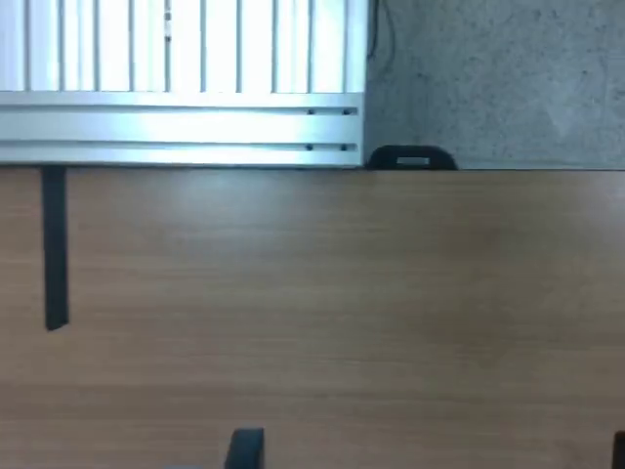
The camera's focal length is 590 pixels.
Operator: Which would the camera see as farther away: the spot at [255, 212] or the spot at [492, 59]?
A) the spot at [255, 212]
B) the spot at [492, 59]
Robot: B
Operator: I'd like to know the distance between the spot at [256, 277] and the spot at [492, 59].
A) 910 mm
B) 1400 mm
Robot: A
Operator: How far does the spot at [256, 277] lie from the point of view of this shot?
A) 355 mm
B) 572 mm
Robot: B
